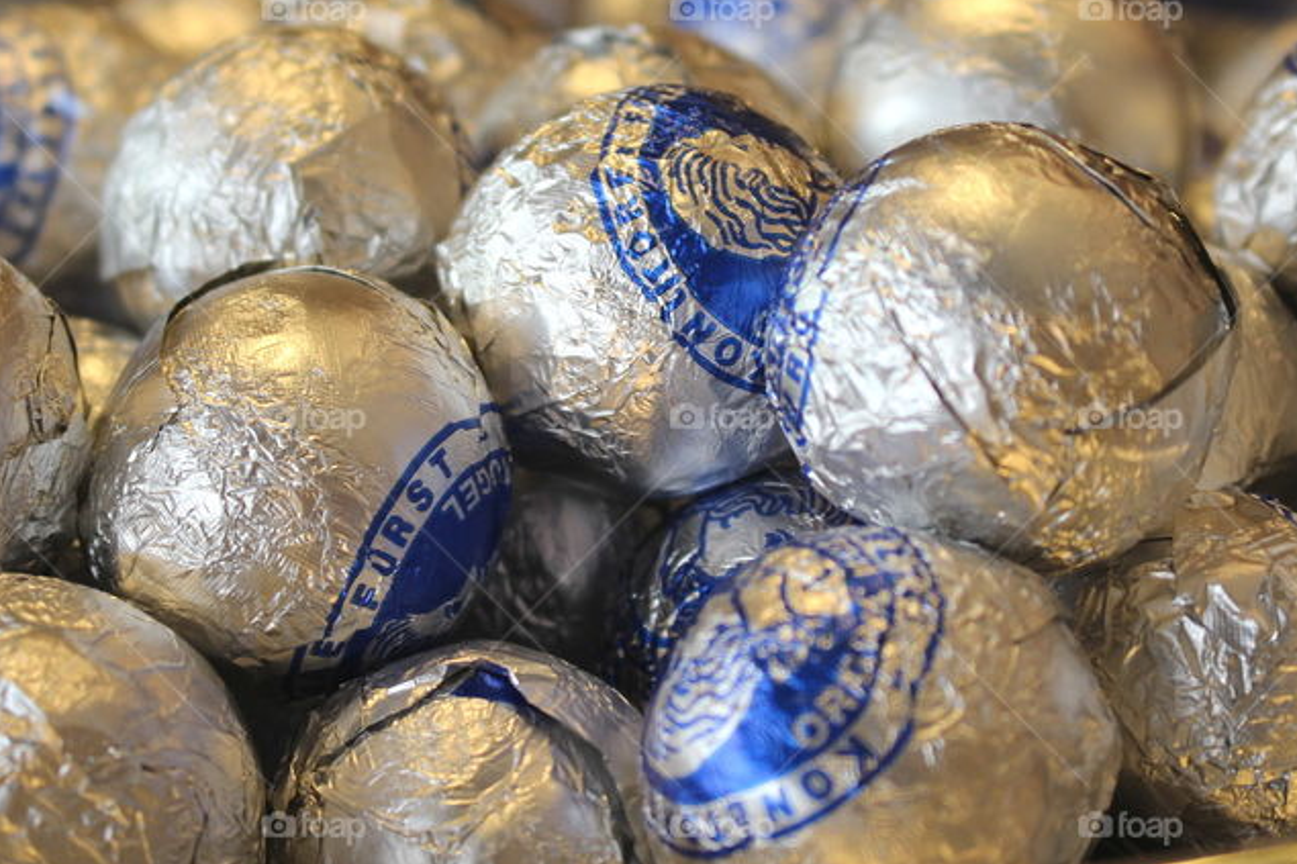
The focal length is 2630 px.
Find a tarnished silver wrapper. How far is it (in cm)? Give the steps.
Location: (1005, 348)
Opposite edges: (785, 291), (1222, 401)
Size in the image = √((1222 - 785)² + (401 - 291)²) = 451 px
Physical size ≈ 2.9 cm
Depth = focal length · physical size / size in the image = 2630 · 2.9 / 451 = 16.9 cm
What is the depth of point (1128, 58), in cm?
22.2
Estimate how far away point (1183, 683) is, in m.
0.176
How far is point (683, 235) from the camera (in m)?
0.187
